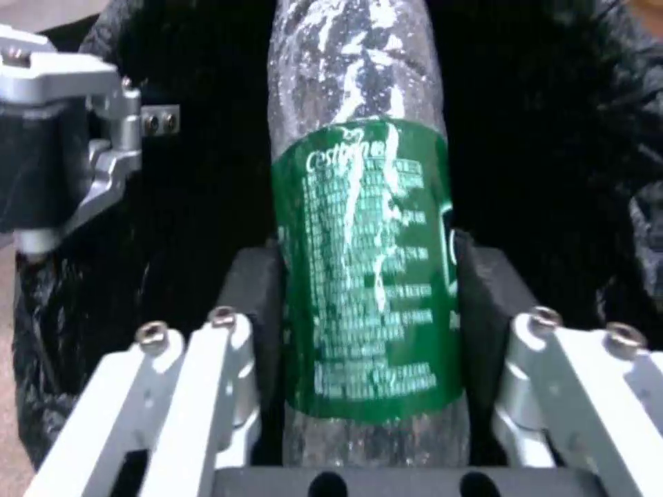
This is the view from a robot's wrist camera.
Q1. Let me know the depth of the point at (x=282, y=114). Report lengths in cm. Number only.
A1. 11.2

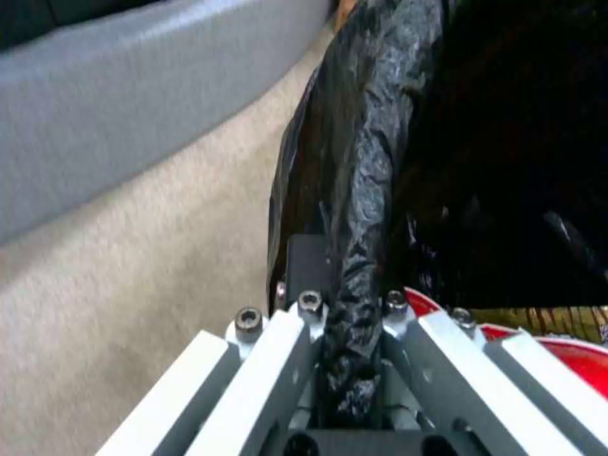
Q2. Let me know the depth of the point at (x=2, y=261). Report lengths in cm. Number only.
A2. 42.1

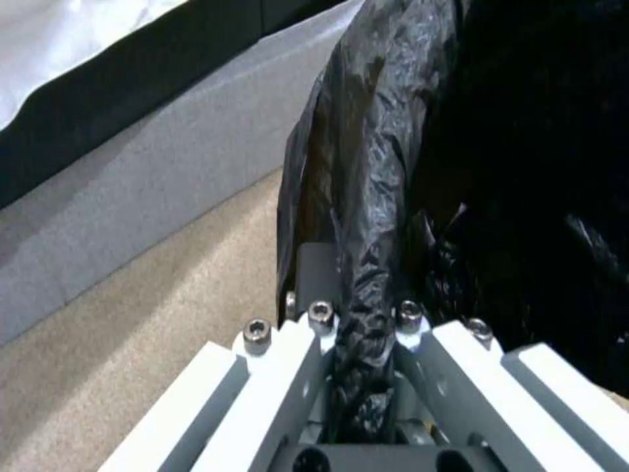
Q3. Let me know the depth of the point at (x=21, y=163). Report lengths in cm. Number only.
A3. 30.1

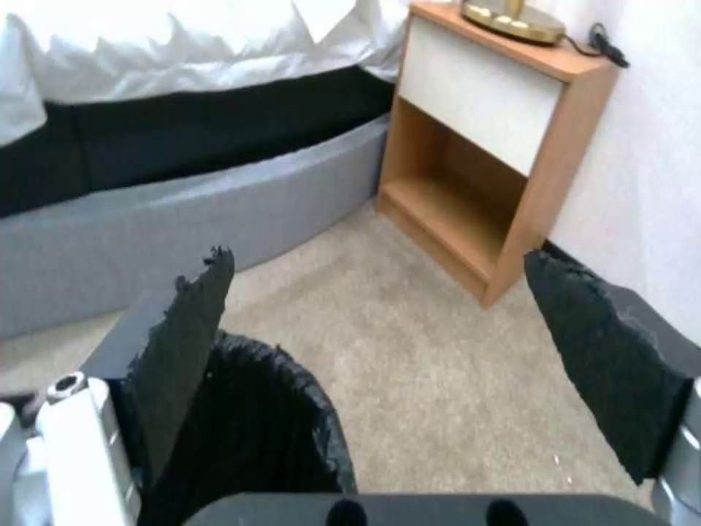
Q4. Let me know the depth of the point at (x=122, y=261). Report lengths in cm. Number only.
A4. 66.2

